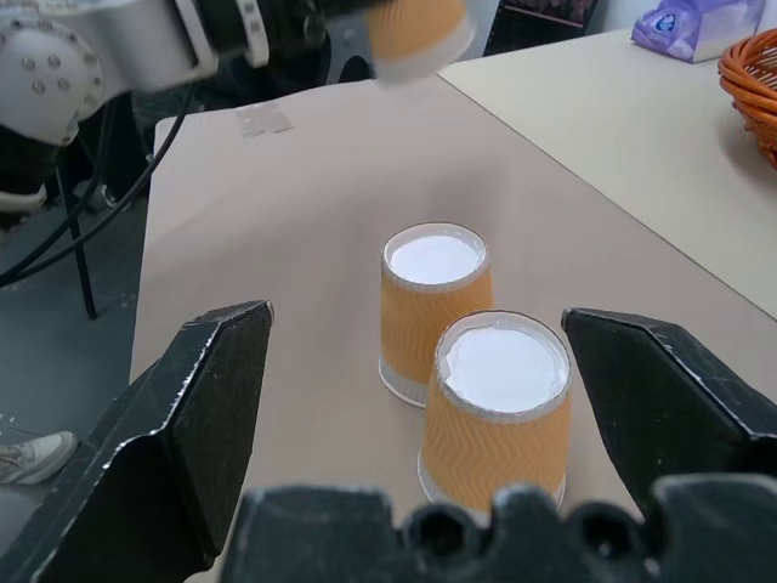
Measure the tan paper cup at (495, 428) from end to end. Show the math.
Physical span ≈ 8.0 cm
Endpoints: (488, 508), (507, 313)
Span in the image = sqrt((507 - 488)^2 + (508 - 313)^2) = 196 px
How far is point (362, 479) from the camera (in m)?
0.238
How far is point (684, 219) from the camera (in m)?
0.378
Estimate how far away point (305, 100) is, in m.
0.662
